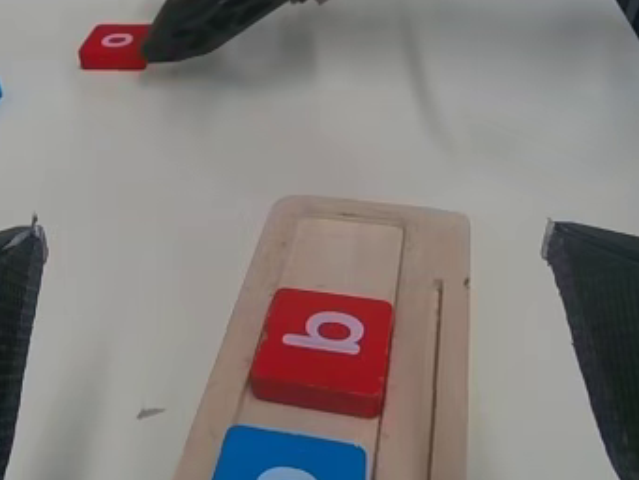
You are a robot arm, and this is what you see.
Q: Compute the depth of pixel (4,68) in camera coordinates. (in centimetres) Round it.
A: 31
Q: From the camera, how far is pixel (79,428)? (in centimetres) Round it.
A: 17
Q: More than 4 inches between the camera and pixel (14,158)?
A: yes
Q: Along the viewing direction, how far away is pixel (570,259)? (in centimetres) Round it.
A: 10
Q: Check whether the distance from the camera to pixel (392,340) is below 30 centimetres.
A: yes
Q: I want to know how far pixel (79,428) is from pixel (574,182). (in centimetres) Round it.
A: 17
